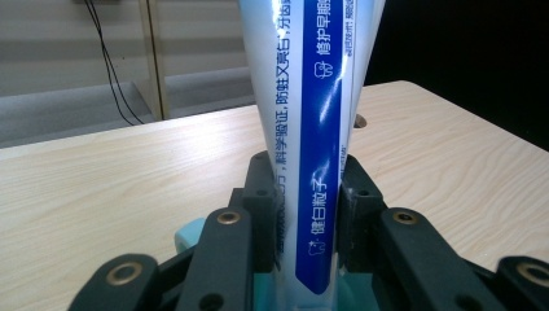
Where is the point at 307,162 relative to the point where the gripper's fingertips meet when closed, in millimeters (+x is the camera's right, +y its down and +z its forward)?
(-1, -4, -30)

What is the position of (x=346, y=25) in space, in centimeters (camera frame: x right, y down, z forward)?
(2.0, -3.6, 7.6)

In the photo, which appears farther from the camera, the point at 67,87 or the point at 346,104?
the point at 67,87

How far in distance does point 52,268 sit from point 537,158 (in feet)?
1.995

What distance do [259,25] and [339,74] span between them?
0.087 ft

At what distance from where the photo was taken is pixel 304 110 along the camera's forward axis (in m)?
0.080

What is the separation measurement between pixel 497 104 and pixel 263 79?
33.81 inches

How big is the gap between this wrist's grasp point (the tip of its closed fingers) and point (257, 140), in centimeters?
25.2

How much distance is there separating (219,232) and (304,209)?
0.093ft

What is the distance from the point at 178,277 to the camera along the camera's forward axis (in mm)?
67

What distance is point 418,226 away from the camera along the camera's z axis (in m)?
0.069

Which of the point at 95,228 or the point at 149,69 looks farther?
the point at 149,69

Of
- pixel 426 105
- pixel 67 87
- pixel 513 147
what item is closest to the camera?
pixel 513 147

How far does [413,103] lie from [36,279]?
0.563 metres

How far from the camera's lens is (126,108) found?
1447mm

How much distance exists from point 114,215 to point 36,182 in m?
0.089

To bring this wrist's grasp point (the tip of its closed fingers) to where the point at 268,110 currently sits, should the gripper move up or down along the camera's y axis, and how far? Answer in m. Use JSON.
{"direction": "up", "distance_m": 0.020}

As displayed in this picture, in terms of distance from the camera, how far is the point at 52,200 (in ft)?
0.813

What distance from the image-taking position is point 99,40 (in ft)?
3.649

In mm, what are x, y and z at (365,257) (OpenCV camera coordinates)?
(26, 29, 80)

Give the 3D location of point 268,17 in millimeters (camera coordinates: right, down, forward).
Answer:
(-1, -38, 77)

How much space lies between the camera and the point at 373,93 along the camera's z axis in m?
0.522

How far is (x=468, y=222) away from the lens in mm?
294

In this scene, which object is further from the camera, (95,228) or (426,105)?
(426,105)

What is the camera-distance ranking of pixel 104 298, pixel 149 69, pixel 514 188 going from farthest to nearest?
pixel 149 69 > pixel 514 188 > pixel 104 298

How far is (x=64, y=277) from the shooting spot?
0.650 ft

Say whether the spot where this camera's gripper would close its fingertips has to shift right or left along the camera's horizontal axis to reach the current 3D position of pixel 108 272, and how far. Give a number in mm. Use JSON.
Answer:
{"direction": "left", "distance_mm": 44}
